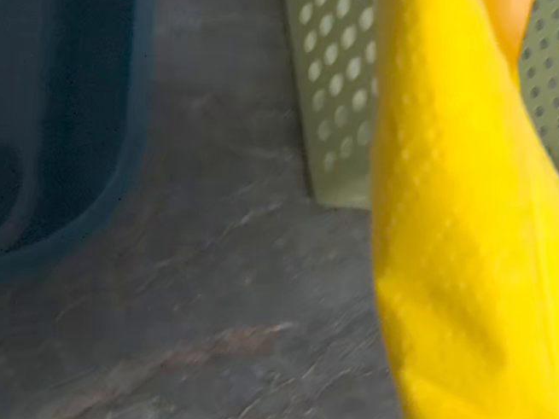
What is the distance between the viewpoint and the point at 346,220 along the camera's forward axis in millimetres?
314

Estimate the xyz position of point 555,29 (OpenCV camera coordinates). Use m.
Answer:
(0.198, -0.127, 0.393)

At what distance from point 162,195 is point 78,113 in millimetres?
46

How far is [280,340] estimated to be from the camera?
10.86 inches

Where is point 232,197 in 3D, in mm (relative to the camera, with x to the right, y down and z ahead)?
(-18, -5, 287)

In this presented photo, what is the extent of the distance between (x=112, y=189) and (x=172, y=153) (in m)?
0.089

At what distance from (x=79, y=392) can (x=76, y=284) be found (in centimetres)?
3.7

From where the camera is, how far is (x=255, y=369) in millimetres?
266

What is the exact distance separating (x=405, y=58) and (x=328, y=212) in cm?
24.5

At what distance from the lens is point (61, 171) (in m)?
0.241

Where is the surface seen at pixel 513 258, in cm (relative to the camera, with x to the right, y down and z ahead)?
(2.6, 0.5, 6.1)

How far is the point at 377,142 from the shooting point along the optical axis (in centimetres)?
7.0

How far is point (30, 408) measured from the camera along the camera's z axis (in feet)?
0.753

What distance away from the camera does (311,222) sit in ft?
0.993

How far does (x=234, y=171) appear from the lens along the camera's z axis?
292 millimetres

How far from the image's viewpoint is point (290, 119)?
1.036 feet
